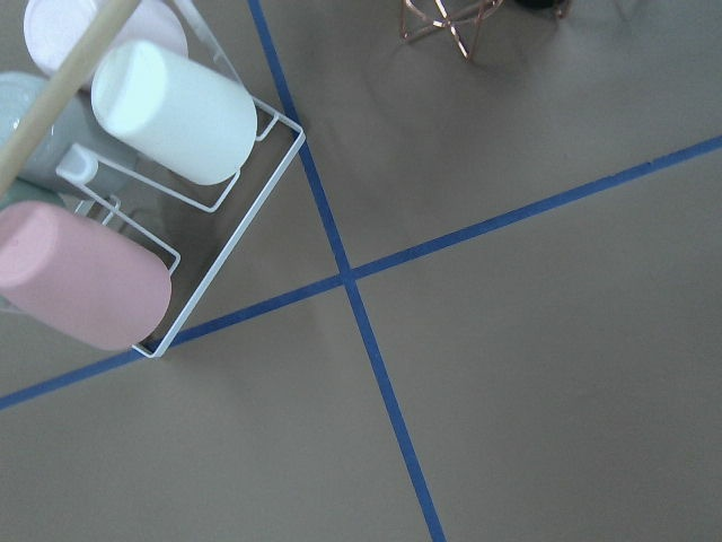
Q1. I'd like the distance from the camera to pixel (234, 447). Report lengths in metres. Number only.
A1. 0.423

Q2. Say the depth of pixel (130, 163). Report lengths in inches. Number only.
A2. 13.8

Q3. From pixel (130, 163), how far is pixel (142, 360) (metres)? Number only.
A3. 0.173

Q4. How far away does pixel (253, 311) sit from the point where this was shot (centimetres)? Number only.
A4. 45.0

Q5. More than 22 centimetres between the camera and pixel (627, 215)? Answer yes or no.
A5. Yes.

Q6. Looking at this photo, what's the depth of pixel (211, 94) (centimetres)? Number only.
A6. 30.9

